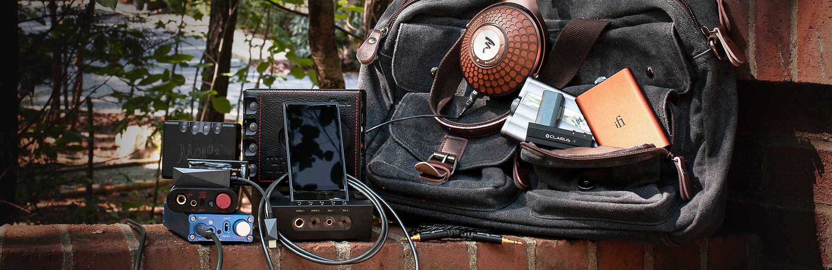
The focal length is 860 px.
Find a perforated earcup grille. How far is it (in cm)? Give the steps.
Location: (509, 53)
Edge pixels: (483, 93), (520, 8)
Size in the image = √((520 − 483)² + (93 − 8)²) = 93 px
Actual size ≈ 10.4 cm
Distance = focal length × actual size ÷ size in the image = 860 × 10.4 ÷ 93 = 96.2 cm
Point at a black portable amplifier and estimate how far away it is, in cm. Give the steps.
Location: (274, 129)
Edge pixels: (243, 137), (363, 120)
Size in the image = √((363 − 243)² + (137 − 120)²) = 121 px
Actual size ≈ 13.1 cm
Distance = focal length × actual size ÷ size in the image = 860 × 13.1 ÷ 121 = 93.1 cm
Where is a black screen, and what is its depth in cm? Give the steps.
Location: (314, 151)
Edge pixels: (308, 103), (321, 200)
Size in the image = √((321 − 308)² + (200 − 103)²) = 98 px
Actual size ≈ 9.9 cm
Distance = focal length × actual size ÷ size in the image = 860 × 9.9 ÷ 98 = 86.9 cm
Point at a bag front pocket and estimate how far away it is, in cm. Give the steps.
Location: (601, 183)
Edge pixels: (537, 178), (675, 189)
Size in the image = √((675 − 537)² + (189 − 178)²) = 138 px
Actual size ≈ 14.0 cm
Distance = focal length × actual size ÷ size in the image = 860 × 14.0 ÷ 138 = 87.2 cm
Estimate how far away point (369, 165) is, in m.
0.973
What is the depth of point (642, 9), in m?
0.934
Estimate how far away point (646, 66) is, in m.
0.930
